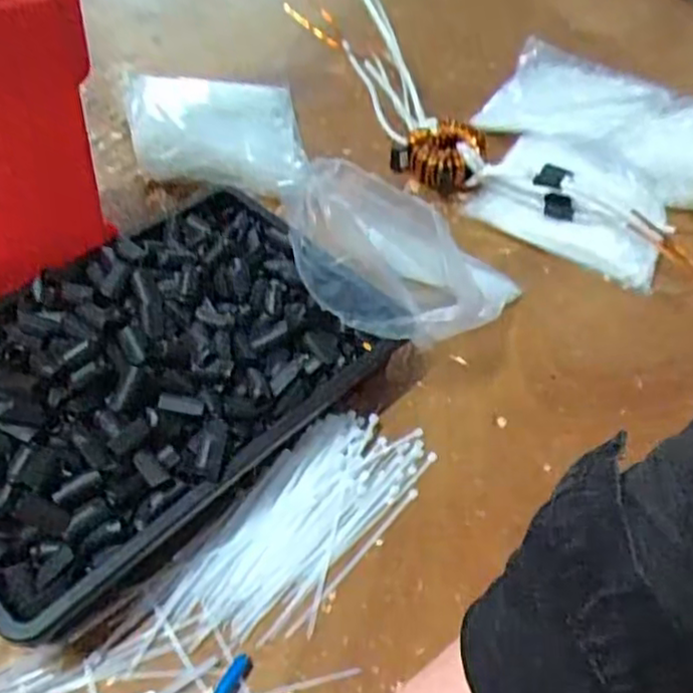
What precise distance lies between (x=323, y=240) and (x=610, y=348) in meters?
0.295

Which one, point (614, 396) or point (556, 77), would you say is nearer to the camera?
point (614, 396)

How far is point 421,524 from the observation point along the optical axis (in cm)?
54.2

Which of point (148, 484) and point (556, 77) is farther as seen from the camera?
point (556, 77)

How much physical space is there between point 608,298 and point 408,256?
21.8cm

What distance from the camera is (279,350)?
54.6 centimetres

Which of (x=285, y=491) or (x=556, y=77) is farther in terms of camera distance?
(x=556, y=77)

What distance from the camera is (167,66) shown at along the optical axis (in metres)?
0.915

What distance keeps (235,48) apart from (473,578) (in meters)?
0.723

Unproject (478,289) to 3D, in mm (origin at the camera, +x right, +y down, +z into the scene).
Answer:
(128, -55, 693)

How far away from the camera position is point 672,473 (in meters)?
0.289

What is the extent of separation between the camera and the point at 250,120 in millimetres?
776

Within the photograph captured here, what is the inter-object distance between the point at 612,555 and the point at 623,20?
42.61 inches

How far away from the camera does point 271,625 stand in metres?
0.484

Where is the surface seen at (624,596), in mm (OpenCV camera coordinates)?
(109, 98, 281)

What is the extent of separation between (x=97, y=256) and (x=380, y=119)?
1.330 feet

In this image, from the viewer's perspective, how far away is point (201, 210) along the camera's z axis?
62.4cm

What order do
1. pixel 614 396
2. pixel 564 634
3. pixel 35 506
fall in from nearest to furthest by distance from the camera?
1. pixel 564 634
2. pixel 35 506
3. pixel 614 396

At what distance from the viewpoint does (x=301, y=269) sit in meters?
0.582

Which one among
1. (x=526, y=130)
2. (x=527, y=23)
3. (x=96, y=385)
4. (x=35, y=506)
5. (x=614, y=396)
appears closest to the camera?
(x=35, y=506)

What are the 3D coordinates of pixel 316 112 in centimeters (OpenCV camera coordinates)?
(-3.5, -27.9, 85.4)

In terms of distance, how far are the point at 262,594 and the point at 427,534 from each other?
0.130 m

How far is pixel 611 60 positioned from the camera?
3.803 feet
